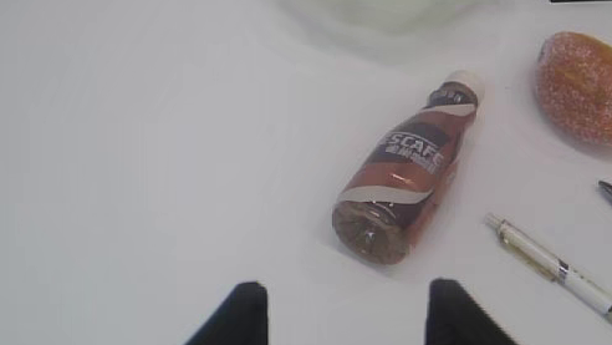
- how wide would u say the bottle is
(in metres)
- 0.053 m
